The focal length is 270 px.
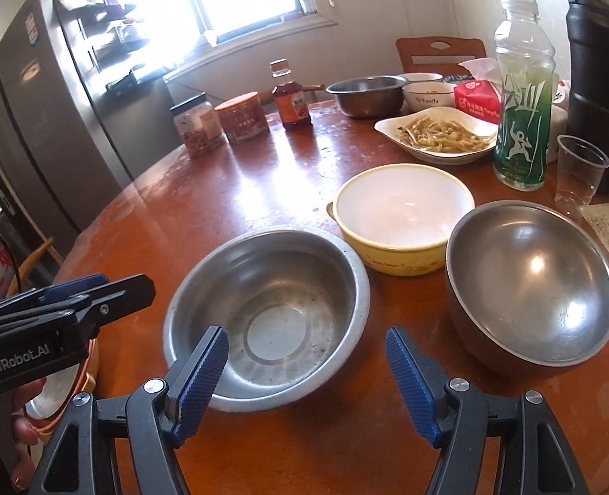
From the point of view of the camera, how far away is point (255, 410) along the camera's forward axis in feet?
0.391

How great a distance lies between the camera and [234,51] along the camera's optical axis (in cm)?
108.9

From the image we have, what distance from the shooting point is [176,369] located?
0.267ft

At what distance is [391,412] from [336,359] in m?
0.056

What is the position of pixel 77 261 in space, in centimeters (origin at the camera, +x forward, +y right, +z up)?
(41.9, -46.8, -2.4)

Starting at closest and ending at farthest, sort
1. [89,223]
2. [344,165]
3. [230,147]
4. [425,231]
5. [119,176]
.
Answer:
[425,231], [344,165], [230,147], [119,176], [89,223]

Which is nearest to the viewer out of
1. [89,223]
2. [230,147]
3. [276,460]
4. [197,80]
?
[276,460]

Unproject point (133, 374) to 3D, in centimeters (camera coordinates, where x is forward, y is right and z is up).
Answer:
(20.1, -16.2, -11.7)

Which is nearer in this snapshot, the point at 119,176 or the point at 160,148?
the point at 119,176

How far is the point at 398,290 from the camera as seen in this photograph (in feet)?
0.653

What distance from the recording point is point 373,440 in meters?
0.127

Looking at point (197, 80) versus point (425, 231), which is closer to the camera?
point (425, 231)

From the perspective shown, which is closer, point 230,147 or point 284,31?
point 230,147

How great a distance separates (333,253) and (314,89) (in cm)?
120.6

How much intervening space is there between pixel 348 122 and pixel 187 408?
1.750 ft

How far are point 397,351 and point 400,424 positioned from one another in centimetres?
7.5

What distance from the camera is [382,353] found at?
0.550 feet

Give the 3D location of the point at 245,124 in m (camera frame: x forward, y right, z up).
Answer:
(0.528, -0.125, 0.259)

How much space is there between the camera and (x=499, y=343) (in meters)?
0.090

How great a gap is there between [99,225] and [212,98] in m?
1.054

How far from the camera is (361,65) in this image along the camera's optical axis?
3.676ft

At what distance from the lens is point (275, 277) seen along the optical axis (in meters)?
0.227

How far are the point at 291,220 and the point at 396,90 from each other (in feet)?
1.116
